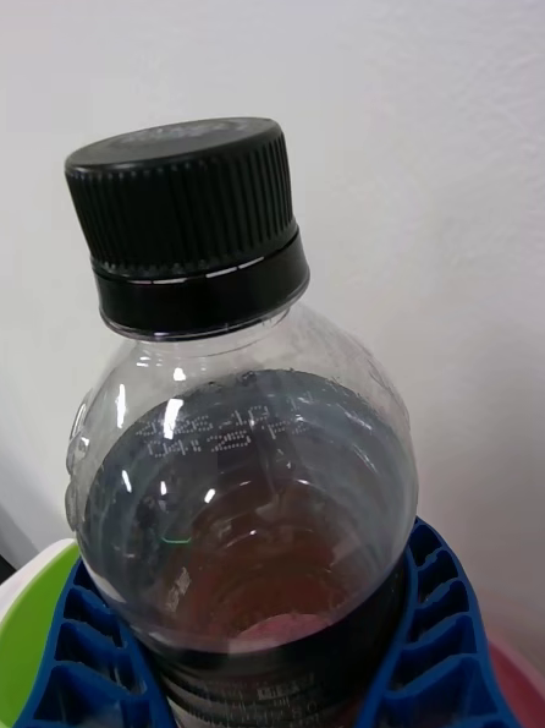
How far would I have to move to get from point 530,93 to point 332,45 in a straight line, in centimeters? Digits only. 8.8
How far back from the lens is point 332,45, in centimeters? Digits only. 21.8
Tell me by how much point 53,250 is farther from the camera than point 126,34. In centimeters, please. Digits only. 14.5
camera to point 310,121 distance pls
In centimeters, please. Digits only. 24.0
